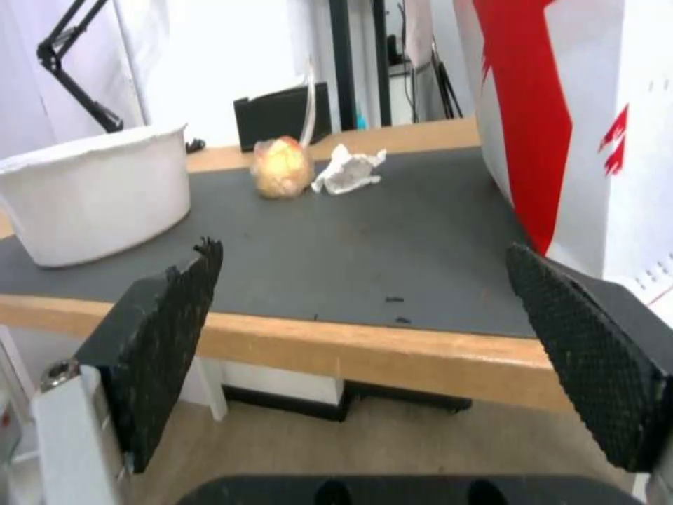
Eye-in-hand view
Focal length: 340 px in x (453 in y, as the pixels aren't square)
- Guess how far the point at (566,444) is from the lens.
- approx. 101.8 centimetres
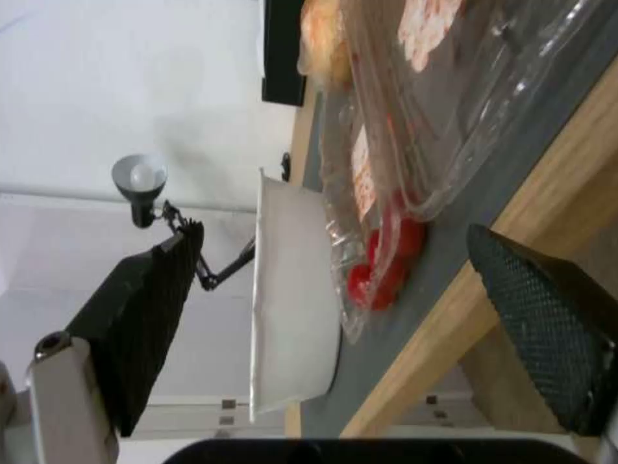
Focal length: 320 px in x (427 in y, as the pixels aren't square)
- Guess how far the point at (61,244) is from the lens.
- approx. 109.1 centimetres
